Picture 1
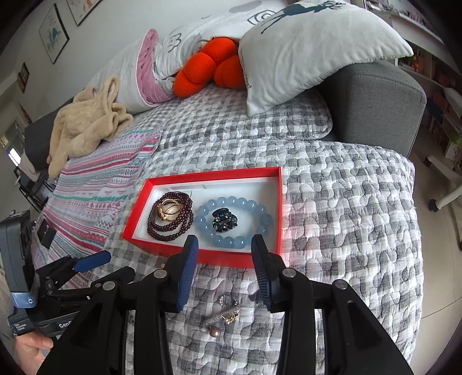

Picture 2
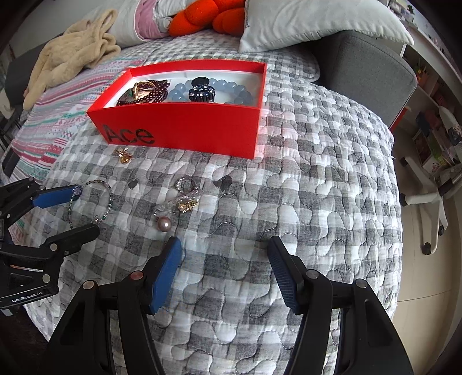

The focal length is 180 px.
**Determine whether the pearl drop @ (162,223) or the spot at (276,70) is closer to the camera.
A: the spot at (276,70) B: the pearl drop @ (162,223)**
B: the pearl drop @ (162,223)

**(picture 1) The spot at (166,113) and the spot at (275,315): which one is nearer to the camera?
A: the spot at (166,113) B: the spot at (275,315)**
B: the spot at (275,315)

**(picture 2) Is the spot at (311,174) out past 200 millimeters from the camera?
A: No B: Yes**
A: No

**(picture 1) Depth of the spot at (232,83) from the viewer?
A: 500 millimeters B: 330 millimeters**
A: 500 millimeters

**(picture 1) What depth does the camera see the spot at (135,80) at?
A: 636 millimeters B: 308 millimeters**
A: 636 millimeters

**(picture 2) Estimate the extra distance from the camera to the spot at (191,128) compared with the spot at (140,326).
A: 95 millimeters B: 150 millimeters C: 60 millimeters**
A: 95 millimeters

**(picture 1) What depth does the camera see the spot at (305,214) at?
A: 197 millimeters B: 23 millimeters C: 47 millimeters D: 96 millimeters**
A: 197 millimeters

